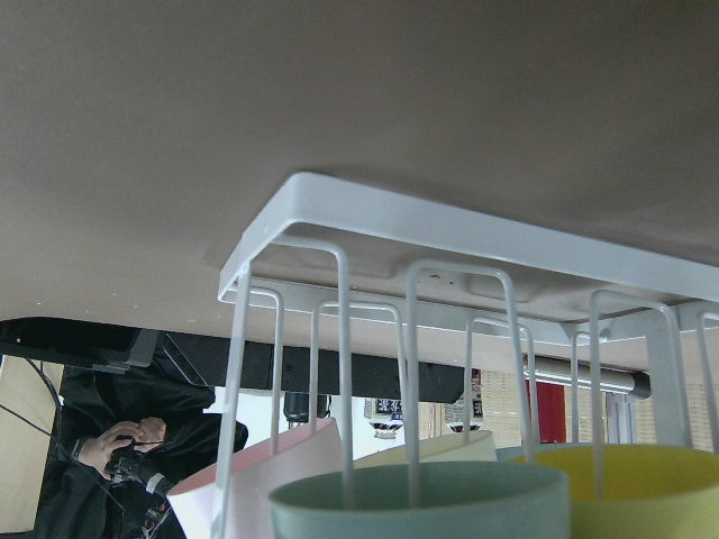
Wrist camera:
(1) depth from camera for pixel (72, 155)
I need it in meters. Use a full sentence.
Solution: Pixel (72, 155) lies at roughly 0.141 meters from the camera.
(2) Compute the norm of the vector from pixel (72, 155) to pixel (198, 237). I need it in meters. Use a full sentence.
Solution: The 3D distance between pixel (72, 155) and pixel (198, 237) comes to 0.068 meters.
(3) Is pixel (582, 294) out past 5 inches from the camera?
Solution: yes
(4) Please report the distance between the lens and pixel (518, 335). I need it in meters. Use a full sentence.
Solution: Pixel (518, 335) sits 0.193 meters from the camera.
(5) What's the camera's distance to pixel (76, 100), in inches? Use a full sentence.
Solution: Pixel (76, 100) has a depth from the camera of 4.5 inches.
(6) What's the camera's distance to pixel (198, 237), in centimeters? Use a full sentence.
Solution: Pixel (198, 237) appears at a camera distance of 20.4 centimeters.
